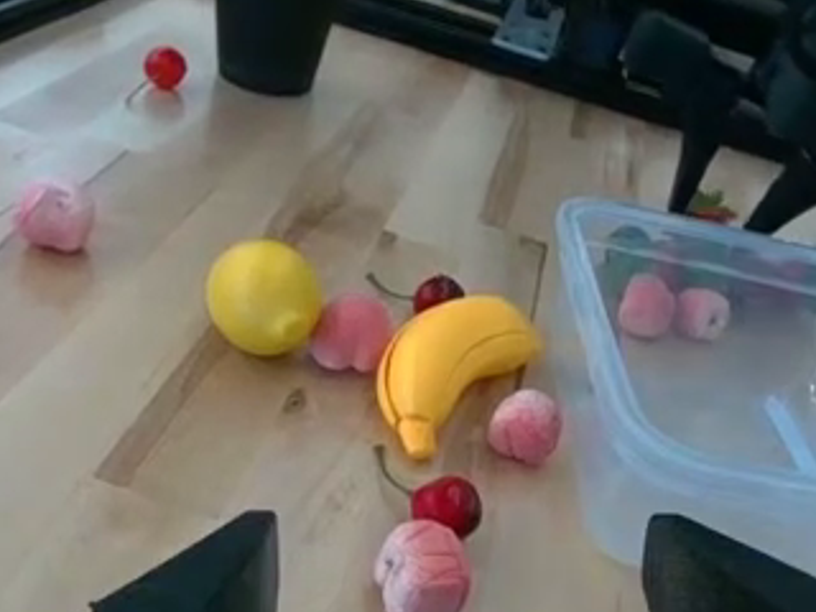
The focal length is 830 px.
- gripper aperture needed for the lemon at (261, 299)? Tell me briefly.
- 55 mm or so.
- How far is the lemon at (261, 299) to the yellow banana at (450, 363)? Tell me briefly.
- Close to 92 mm.
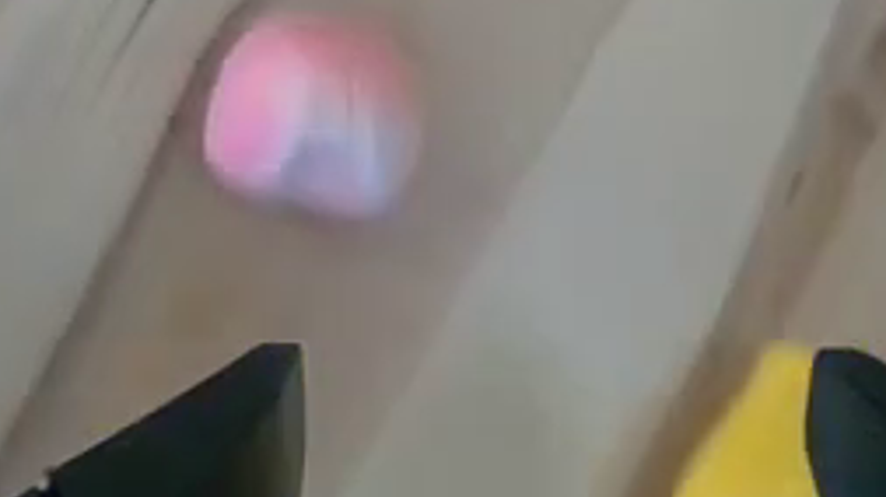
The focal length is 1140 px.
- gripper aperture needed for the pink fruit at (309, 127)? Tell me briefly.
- 31 mm or so.
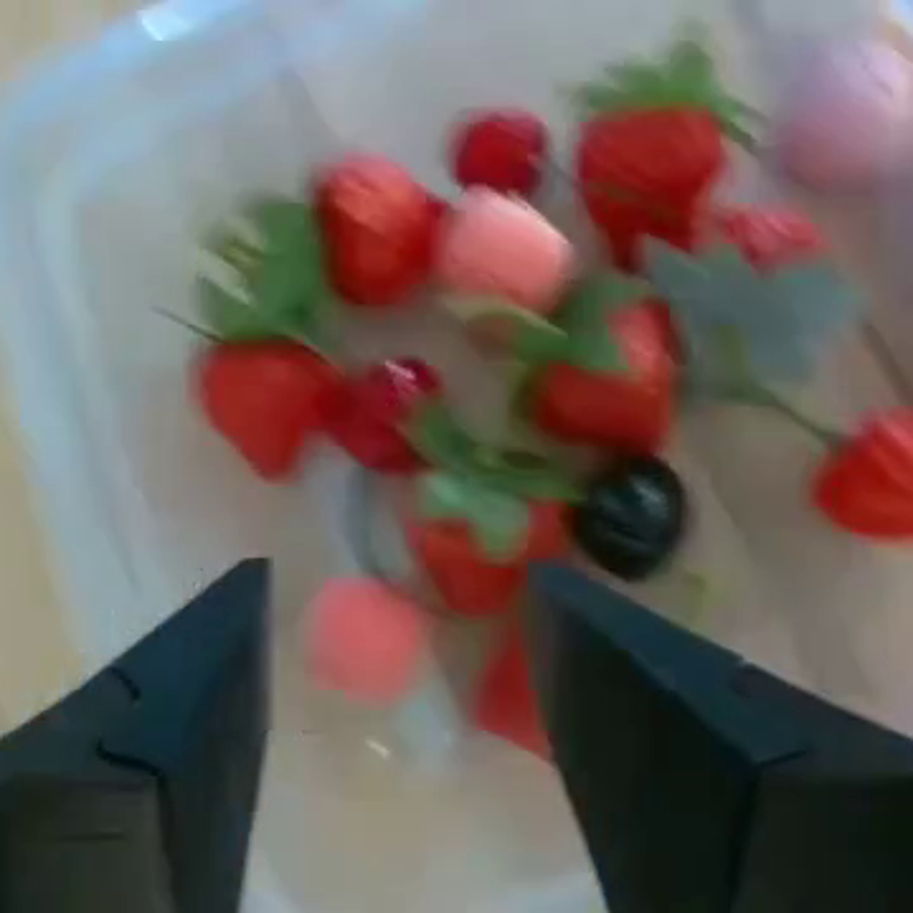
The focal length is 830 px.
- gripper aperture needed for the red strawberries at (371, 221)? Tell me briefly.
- 25 mm or so.
